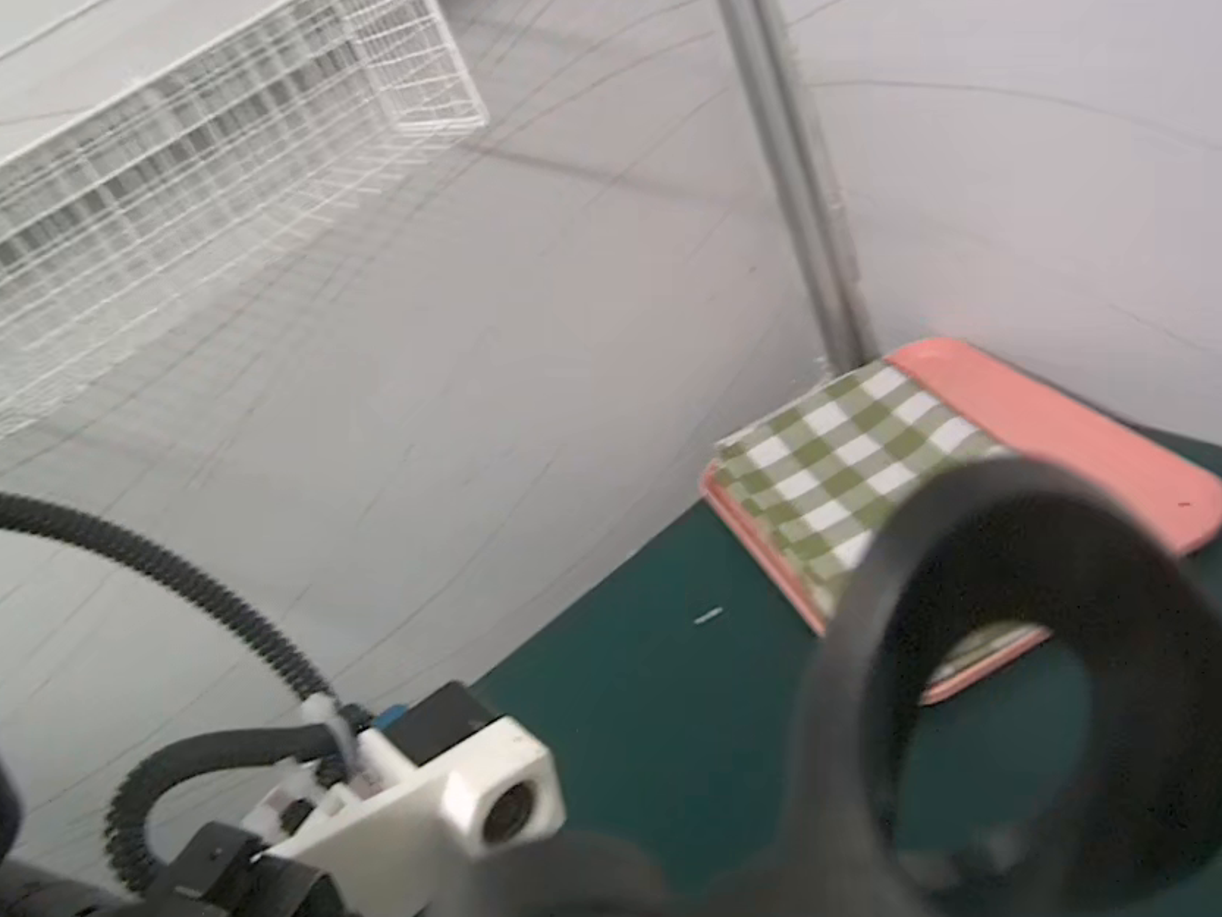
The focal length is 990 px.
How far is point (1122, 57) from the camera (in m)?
0.50
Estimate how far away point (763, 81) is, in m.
0.71
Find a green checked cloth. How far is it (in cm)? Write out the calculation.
Location: (823, 471)
Endpoints: (766, 539), (928, 391)
Size in the image = sqrt((928 - 766)^2 + (539 - 391)^2) = 219 px
Physical size ≈ 16.1 cm
Distance from the camera = focal length * physical size / size in the image = 990 * 16.1 / 219 = 72.8 cm
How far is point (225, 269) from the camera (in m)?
0.59
